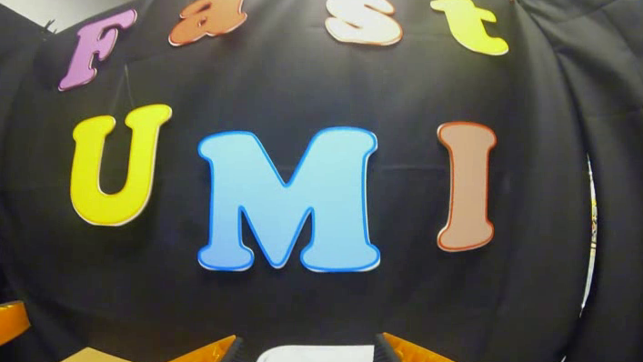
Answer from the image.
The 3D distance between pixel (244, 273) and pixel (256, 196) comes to 16.8 cm.
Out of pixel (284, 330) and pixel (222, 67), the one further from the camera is pixel (222, 67).
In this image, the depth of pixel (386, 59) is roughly 58.6 cm.
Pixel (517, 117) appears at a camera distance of 56.9 cm.
